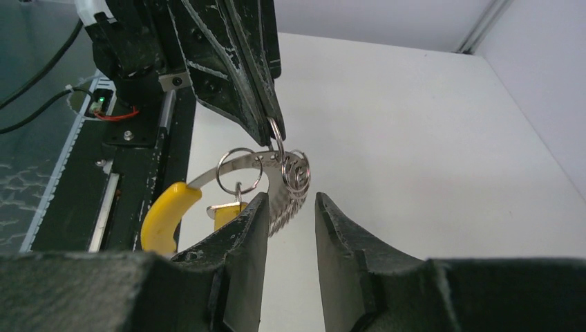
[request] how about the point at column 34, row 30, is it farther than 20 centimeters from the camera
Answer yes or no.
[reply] yes
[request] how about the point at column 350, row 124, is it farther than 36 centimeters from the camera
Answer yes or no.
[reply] yes
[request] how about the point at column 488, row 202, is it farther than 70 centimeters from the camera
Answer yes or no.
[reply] no
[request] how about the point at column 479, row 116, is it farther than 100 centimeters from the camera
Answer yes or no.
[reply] no
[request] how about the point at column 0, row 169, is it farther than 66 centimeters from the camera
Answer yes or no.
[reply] no
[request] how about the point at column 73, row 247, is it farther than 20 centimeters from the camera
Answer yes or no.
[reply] yes
